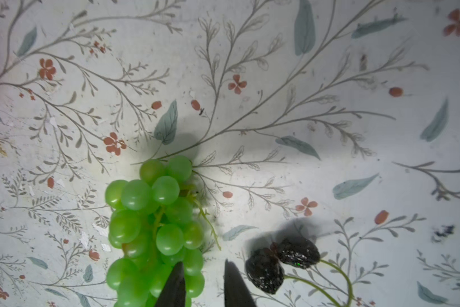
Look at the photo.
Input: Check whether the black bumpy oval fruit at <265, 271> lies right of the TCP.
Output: Yes.
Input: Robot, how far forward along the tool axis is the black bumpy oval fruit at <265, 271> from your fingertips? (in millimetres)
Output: 32
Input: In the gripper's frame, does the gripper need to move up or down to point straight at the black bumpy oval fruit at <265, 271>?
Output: down
